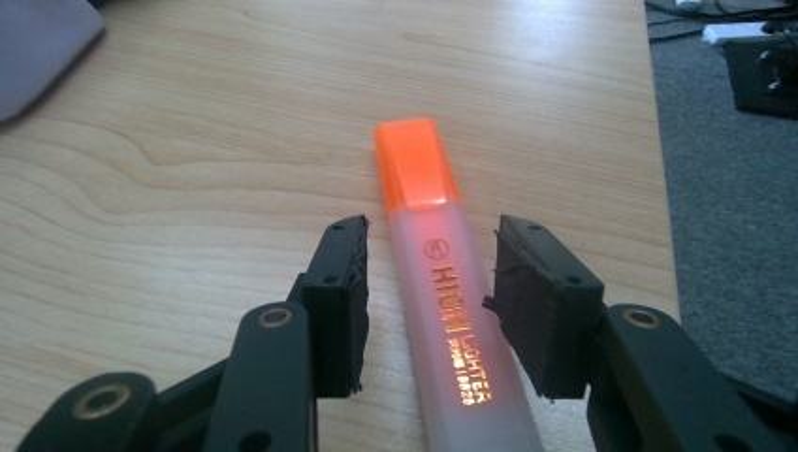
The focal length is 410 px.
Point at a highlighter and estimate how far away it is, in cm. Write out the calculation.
Location: (443, 302)
Edge pixels: (403, 306), (483, 280)
Size in pixels = √((483 − 403)² + (306 − 280)²) = 84 px
Actual size ≈ 1.9 cm
Depth = focal length × actual size ÷ size in pixels = 410 × 1.9 ÷ 84 = 9.3 cm
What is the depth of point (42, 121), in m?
0.175
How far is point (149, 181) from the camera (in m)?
0.155
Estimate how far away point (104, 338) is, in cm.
12.1
